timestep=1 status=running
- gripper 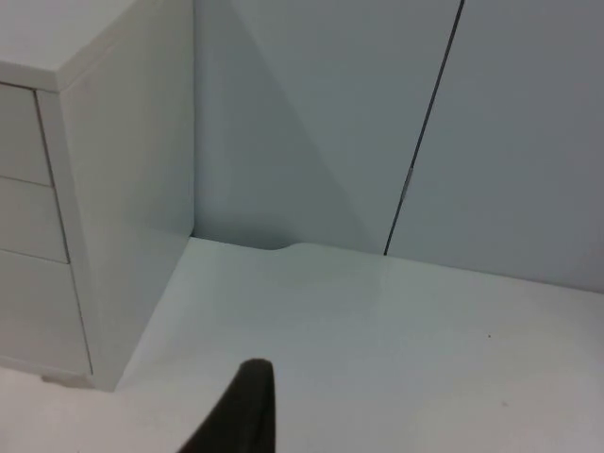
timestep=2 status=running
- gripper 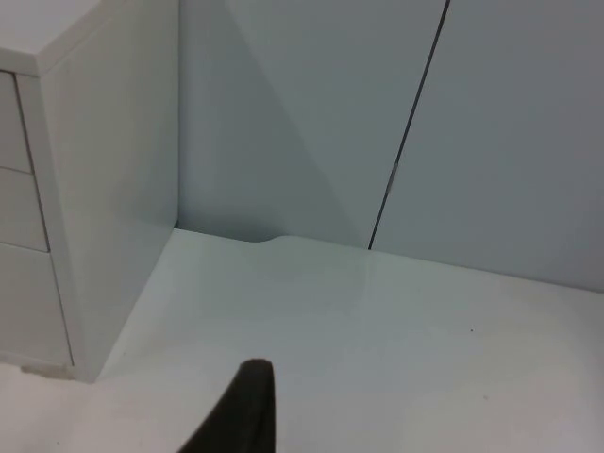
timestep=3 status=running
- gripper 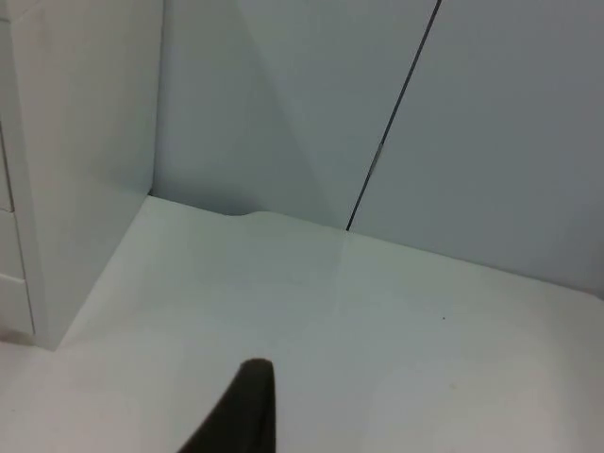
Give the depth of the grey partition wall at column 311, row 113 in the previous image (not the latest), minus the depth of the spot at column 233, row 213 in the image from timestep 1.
-4.2 inches.
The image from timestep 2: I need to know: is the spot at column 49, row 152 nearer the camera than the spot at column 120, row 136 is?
Yes.
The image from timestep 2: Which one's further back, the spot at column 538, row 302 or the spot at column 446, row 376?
The spot at column 538, row 302.
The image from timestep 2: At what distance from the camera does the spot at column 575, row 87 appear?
~23.4 inches.
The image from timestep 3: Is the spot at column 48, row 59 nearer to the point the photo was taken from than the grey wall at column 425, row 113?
Yes.
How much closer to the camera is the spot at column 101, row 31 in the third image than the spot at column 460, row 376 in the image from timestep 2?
7.7 inches.
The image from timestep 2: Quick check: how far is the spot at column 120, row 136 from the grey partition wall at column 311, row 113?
~9.0 inches.
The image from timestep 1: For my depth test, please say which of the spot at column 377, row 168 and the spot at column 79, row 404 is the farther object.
The spot at column 377, row 168.
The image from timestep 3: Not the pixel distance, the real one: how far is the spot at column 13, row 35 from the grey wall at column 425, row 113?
~16.7 inches.
